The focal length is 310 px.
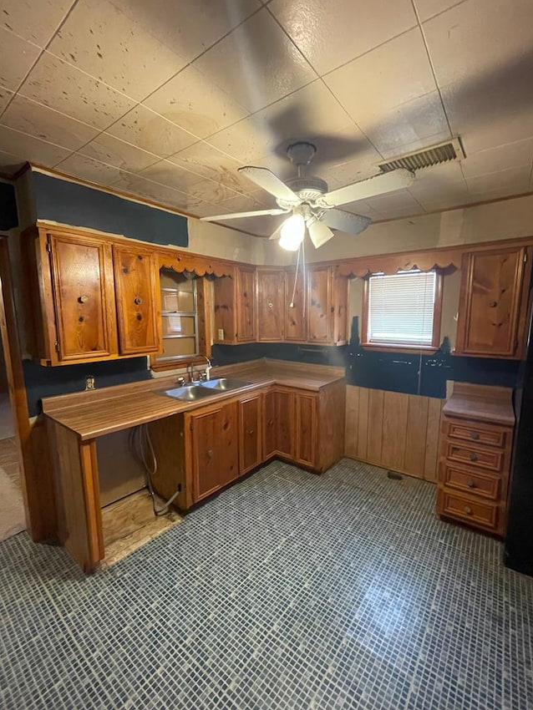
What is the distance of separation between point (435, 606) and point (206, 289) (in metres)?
3.13

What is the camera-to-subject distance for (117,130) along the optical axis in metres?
1.57

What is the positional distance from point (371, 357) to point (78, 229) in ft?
9.28

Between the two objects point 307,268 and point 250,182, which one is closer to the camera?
point 250,182

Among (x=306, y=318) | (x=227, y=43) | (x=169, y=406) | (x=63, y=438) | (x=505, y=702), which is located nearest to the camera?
(x=227, y=43)

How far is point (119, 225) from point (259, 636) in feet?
9.35

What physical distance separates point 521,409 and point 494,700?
1.45m

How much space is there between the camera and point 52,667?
4.84 ft

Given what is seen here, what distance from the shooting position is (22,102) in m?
1.35

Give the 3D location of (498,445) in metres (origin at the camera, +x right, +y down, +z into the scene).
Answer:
(1.66, 0.65, 2.22)

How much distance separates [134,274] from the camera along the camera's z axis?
2.41 m

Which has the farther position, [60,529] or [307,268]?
[307,268]

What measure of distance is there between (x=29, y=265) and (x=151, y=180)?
3.28 feet

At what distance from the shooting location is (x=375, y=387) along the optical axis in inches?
130

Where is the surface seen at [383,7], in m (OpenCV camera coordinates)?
(0.35, -1.04, 0.92)

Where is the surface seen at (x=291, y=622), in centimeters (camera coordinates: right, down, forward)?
(14, 145, 168)

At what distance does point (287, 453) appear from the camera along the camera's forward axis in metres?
3.35

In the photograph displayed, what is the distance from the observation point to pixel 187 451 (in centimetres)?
249

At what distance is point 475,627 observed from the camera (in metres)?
1.64

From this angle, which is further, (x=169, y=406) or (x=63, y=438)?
(x=169, y=406)

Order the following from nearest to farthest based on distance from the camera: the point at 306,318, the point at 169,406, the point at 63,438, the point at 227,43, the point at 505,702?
1. the point at 227,43
2. the point at 505,702
3. the point at 63,438
4. the point at 169,406
5. the point at 306,318

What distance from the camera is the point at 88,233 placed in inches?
83.6

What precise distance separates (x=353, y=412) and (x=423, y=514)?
1.18 m
